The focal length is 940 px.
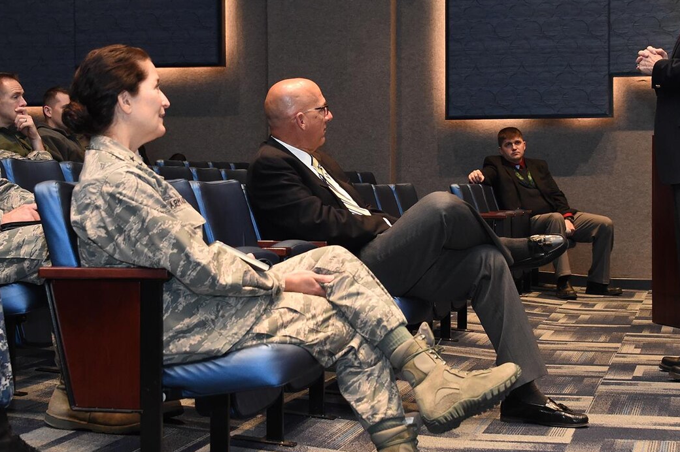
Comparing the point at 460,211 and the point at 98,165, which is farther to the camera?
the point at 460,211

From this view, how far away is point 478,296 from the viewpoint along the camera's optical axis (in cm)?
270

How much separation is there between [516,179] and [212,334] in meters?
4.68

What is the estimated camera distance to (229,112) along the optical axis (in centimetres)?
735

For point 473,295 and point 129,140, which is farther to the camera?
point 473,295

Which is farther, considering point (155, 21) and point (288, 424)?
point (155, 21)

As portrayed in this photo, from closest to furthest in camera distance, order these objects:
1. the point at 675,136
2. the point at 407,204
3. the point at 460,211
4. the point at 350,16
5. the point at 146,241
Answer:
the point at 146,241 < the point at 460,211 < the point at 675,136 < the point at 407,204 < the point at 350,16

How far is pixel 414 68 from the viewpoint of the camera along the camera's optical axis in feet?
23.1

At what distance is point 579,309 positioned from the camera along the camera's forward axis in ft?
18.2

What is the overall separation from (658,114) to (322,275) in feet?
6.57

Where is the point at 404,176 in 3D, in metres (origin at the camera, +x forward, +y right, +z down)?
(7.15, 0.49, -0.38)

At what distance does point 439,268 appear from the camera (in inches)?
108

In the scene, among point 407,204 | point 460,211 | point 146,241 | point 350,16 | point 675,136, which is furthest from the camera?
point 350,16

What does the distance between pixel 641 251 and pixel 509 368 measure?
16.6 ft

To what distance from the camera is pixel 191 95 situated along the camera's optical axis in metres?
7.42

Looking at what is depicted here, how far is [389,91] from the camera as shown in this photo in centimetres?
685

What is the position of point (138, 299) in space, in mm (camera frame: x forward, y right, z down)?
(1908, -406, 148)

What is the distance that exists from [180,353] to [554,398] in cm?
160

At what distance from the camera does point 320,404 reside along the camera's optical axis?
113 inches

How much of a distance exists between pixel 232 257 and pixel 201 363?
22cm

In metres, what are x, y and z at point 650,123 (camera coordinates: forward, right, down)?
(6.61, 2.19, -0.72)

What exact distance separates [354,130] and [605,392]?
401 cm

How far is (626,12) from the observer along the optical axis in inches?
258
